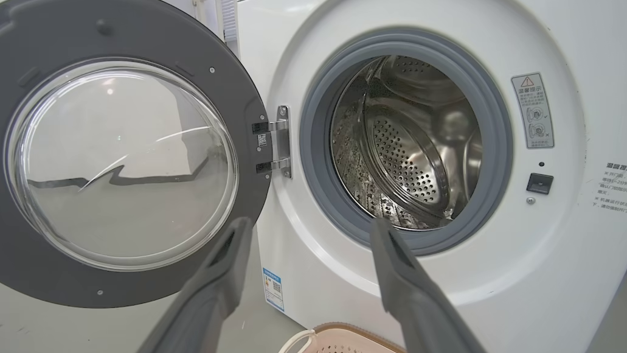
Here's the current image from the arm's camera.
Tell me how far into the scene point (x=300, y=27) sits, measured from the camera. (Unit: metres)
0.493
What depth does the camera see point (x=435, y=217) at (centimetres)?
81.4
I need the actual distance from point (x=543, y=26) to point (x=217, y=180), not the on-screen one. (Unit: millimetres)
469
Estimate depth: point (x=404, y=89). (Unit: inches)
31.1
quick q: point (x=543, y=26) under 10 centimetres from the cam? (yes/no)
no
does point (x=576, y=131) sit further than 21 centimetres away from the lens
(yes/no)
yes
